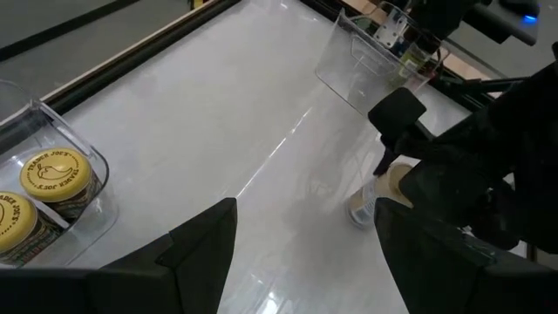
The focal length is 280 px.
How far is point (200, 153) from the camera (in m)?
0.413
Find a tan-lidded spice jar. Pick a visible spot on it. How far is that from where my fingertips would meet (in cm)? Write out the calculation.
Where the fingertips would meet: at (307, 209), depth ~ 11.0 cm
Tan-lidded spice jar: at (58, 180), depth ~ 24.1 cm
Ahead = object depth - fingertip depth = 24.1 - 11.0 = 13.1 cm
Right of the fingertips ~ -20.2 cm
Down from the fingertips ~ -0.2 cm
Total distance = sqrt(ahead**2 + right**2 + down**2) = sqrt(13.1**2 + (-20.2)**2 + (-0.2)**2) = 24.1 cm
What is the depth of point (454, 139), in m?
0.256
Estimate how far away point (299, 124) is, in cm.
49.1
